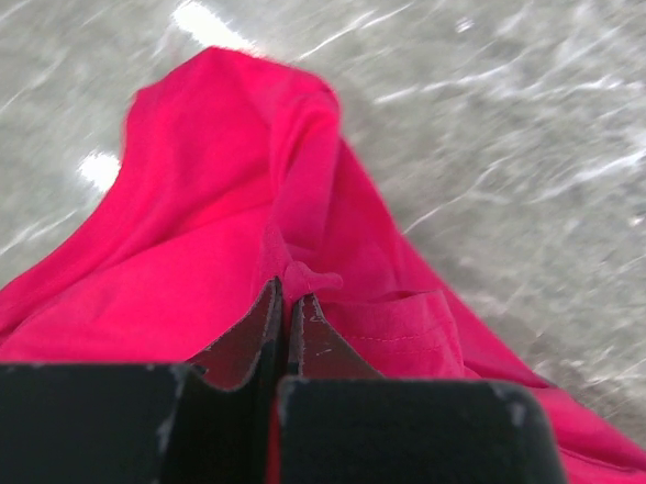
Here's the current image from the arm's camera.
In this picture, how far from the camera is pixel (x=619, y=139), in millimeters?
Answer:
281 millimeters
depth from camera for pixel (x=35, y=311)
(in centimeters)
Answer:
25.7 centimeters
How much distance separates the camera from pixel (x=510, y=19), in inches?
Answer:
10.1 inches
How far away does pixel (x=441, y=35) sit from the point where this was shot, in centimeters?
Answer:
25.5 centimeters
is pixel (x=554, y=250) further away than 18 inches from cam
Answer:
no
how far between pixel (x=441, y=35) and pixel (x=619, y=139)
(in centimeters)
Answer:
13.7 centimeters
